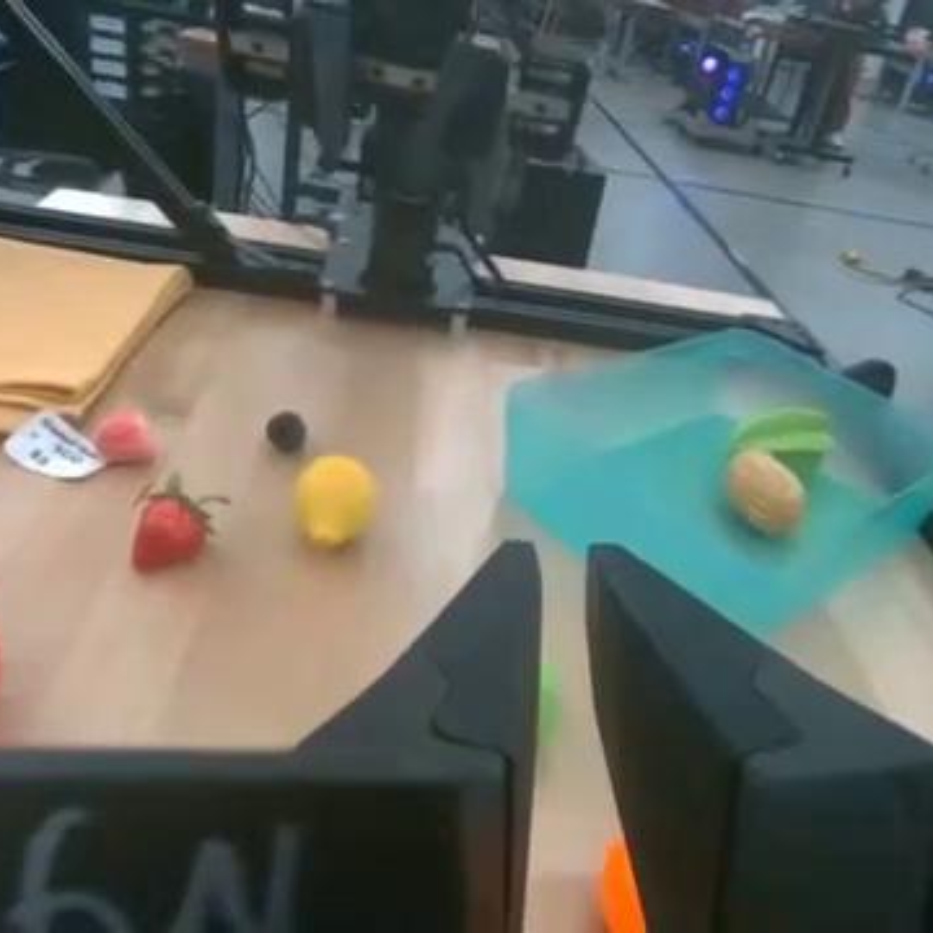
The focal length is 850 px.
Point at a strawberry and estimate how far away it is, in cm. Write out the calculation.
Location: (172, 529)
Opposite edges: (152, 572), (186, 496)
Span in the image = sqrt((186 - 152)^2 + (572 - 496)^2) = 83 px
Real span ≈ 3.9 cm
Distance = focal length * real span / span in the image = 850 * 3.9 / 83 = 39.9 cm
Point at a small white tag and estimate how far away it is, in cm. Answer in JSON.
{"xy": [50, 449], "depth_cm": 46.1}
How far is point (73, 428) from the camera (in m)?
0.477
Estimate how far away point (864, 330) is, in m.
3.287
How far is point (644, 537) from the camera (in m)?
0.430
